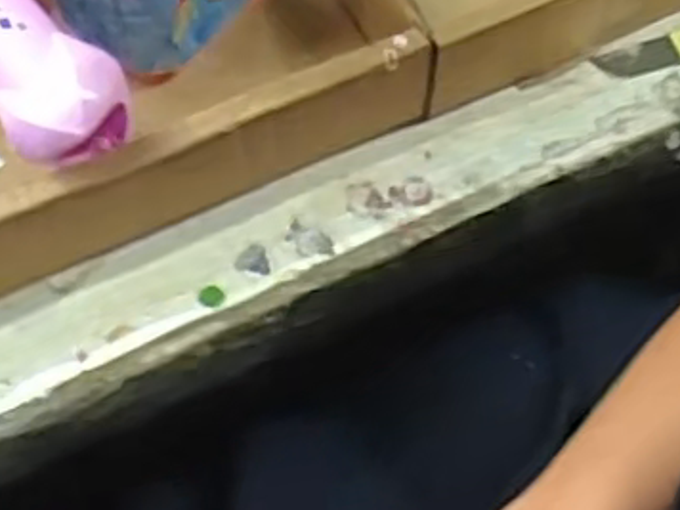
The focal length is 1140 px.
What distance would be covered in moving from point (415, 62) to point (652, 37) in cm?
14.4

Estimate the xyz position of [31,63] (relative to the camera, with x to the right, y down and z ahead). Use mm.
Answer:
(-119, -74, 441)

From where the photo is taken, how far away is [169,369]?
1.581 ft

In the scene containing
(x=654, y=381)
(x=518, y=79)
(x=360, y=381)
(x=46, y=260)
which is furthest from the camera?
(x=360, y=381)

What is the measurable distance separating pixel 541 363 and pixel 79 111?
271mm

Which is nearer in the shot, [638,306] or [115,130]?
[115,130]

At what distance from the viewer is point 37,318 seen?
0.486 meters

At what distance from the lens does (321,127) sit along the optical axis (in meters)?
0.494

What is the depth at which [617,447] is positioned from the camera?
403 millimetres

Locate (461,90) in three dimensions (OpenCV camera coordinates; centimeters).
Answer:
(5.6, -7.6, 52.5)

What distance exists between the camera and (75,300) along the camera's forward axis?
1.605 ft

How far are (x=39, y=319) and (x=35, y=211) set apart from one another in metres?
0.058

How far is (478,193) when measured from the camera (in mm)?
514

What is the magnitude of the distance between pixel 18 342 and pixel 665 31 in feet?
1.109

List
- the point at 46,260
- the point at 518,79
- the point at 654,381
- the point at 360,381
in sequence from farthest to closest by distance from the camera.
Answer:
the point at 360,381 > the point at 518,79 > the point at 46,260 > the point at 654,381

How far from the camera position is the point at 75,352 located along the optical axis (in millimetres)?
476

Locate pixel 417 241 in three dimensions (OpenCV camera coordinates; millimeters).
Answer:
(34, -6, 505)

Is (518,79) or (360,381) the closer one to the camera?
(518,79)

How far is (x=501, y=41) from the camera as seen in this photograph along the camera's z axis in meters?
0.503

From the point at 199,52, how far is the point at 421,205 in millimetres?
128

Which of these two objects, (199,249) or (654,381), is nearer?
(654,381)

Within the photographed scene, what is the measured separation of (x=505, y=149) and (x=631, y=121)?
0.064 m

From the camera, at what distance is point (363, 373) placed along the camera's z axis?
60.7cm
